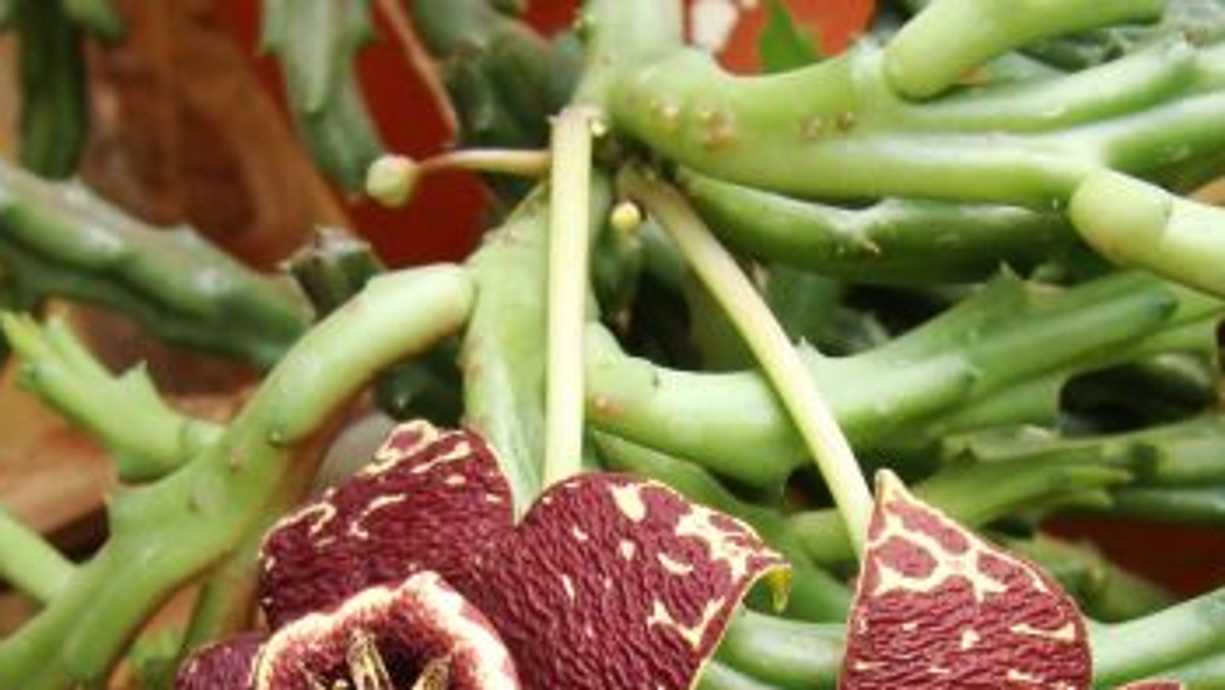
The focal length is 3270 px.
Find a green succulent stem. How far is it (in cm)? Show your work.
Location: (883, 373)
Opposite edges: (603, 429), (1212, 302)
Size in the image = √((1212 − 603)² + (429 − 302)²) = 622 px
Actual size ≈ 4.3 cm
Distance from the camera = focal length × actual size / size in the image = 3270 × 4.3 / 622 = 22.6 cm
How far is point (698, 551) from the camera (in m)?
0.193
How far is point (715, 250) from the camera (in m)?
0.229
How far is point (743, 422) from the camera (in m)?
0.219
